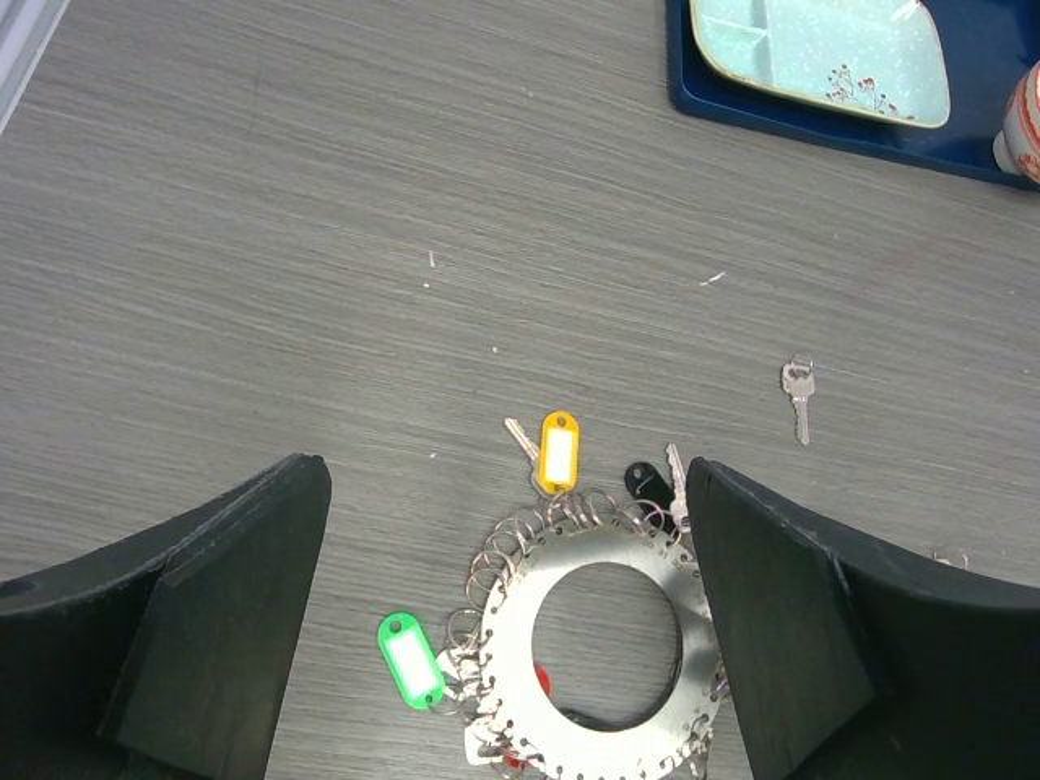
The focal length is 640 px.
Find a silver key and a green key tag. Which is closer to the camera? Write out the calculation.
Silver key: pixel (797, 377), depth: about 41.5 cm
Green key tag: pixel (402, 641), depth: about 31.7 cm
Comparison: 31.7 < 41.5
Closer to the camera: green key tag
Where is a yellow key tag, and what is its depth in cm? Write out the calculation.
Pixel: (558, 455)
Opposite edges: (558, 411), (558, 493)
Size in pixels = 493 - 411 = 82 px
Physical size: about 4.7 cm
Distance = focal length * physical size / size in pixels = 640 * 4.7 / 82 = 36.7 cm
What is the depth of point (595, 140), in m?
0.430
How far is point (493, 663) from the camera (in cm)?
32.5
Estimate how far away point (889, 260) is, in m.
0.461
